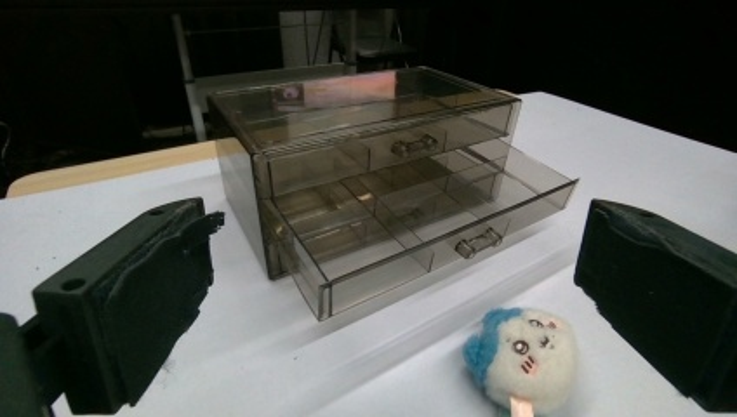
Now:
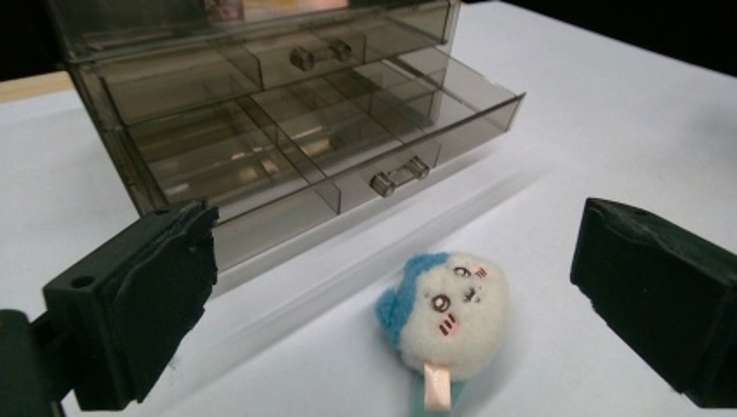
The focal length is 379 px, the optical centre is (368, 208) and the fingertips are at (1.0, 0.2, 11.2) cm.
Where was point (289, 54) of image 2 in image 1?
[391, 146]
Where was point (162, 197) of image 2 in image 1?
[295, 250]
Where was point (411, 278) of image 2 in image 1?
[492, 327]
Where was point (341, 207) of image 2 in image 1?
[432, 266]
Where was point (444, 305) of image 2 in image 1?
[524, 348]
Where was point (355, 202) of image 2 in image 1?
[443, 262]
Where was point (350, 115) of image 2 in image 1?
[429, 192]
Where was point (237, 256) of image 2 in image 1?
[346, 302]
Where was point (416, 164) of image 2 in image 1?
[491, 234]
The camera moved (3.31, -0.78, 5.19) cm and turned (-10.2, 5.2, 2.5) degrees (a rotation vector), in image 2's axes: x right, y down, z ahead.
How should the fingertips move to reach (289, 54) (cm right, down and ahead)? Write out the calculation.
Match in image 1: (391, 146)
Lens distortion: small
Corrected for the turn = (391, 146) rotated by (10.2, -5.2, -2.5) degrees = (352, 74)
Shift in x = 352 - 289 = 63 px
Pixels from centre = 352 - 368 = -16 px
Depth = (focal length × move right - pixels from centre × move ahead) / shift = (379 × 3.31 - (-16) × 5.19) / 63 = (1254.49 - (-83.04)) / 63 = 1337.53 / 63 = 21.2 cm
Right of the camera = (x - centre x) × depth / focal length = (289 - 368) × 21.2 / 379 = -4.4 cm
Down from the camera = (y - centre y) × depth / focal length = (54 - 208) × 21.2 / 379 = -8.6 cm
Offset = (right, down, depth) - fingertips = (-4.4, -8.6, 21.2) - (1.0, 0.2, 11.2) = (-5.4, -8.8, 10.0) cm
Is that point where the fingertips would close? no
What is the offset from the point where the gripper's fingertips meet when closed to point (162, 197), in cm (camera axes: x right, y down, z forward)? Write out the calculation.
Match in image 1: (295, 250)
Lens distortion: small
Corrected for the turn = (295, 250) rotated by (10.2, -5.2, -2.5) degrees = (259, 186)
Shift in x = 259 - 162 = 97 px
Pixels from centre = 259 - 368 = -109 px
Depth = (focal length × move right - pixels from centre × move ahead) / shift = (379 × 3.31 - (-109) × 5.19) / 97 = (1254.49 - (-565.71)) / 97 = 1820.2 / 97 = 18.8 cm
Right of the camera = (x - centre x) × depth / focal length = (162 - 368) × 18.8 / 379 = -10.2 cm
Down from the camera = (y - centre y) × depth / focal length = (197 - 208) × 18.8 / 379 = -0.5 cm
Offset = (right, down, depth) - fingertips = (-10.2, -0.5, 18.8) - (1.0, 0.2, 11.2) = (-11.2, -0.7, 7.6) cm
Is that point where the fingertips would close? no
